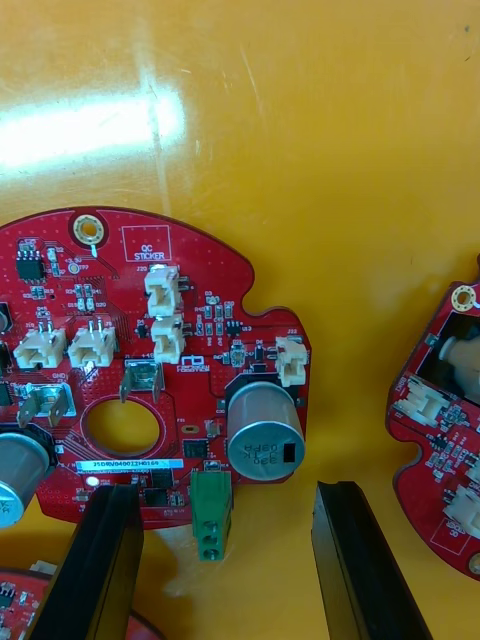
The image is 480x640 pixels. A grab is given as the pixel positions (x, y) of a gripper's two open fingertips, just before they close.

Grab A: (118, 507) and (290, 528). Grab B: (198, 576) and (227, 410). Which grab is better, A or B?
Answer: A

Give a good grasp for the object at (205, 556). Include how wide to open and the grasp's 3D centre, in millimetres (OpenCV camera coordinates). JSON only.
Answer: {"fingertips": [[150, 492], [267, 508]], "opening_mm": 31, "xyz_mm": [-5, 51, 104]}

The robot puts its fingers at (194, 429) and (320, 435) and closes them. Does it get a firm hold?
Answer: Yes

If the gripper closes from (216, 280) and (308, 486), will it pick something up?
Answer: Yes

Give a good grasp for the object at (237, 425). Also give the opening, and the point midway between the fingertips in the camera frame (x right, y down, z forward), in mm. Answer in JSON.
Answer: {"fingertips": [[169, 406], [356, 399]], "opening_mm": 43, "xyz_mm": [8, 21, 91]}

